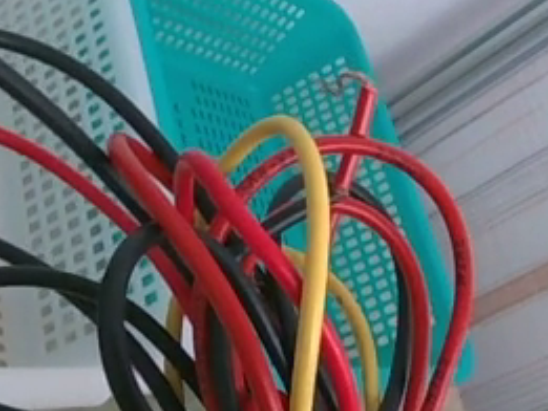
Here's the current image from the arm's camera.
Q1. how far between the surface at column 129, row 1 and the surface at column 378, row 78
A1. 51.2 cm

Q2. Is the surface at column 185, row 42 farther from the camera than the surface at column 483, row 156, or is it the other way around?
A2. the surface at column 483, row 156

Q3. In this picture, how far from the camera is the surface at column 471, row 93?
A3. 89.2 cm

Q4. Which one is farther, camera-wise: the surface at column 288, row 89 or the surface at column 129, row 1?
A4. the surface at column 288, row 89

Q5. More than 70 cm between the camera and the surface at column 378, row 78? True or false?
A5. true

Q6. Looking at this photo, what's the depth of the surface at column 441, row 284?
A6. 61.7 cm

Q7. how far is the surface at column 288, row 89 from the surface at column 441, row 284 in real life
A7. 23.6 cm

